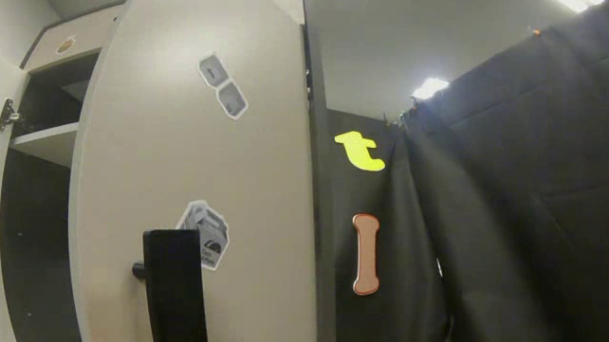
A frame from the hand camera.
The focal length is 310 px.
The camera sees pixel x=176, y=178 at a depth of 28.4 centimeters.
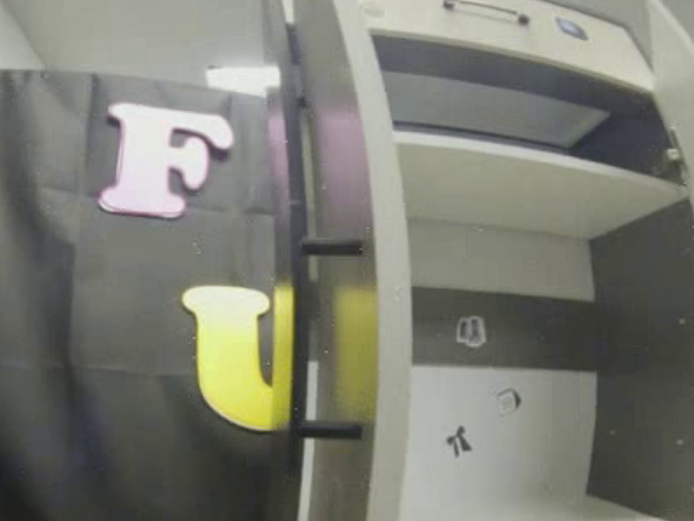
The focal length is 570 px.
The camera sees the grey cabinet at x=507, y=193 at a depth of 72.2 centimeters.
